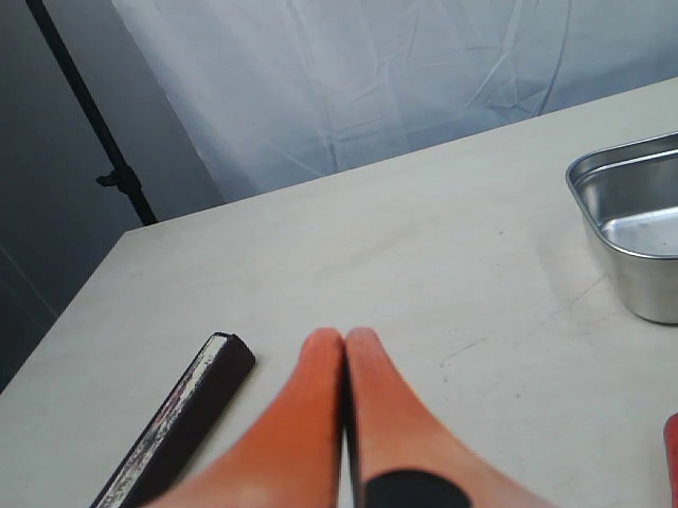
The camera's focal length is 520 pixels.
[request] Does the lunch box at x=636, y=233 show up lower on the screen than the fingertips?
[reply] No
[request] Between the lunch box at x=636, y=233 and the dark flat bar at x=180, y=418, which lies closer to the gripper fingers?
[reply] The dark flat bar
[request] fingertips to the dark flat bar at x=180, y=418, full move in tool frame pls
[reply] Left 0.111 m, down 0.179 m, forward 0.196 m
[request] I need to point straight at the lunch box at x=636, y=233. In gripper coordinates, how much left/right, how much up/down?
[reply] Right 0.234 m, down 0.076 m
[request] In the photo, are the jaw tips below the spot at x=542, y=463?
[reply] No
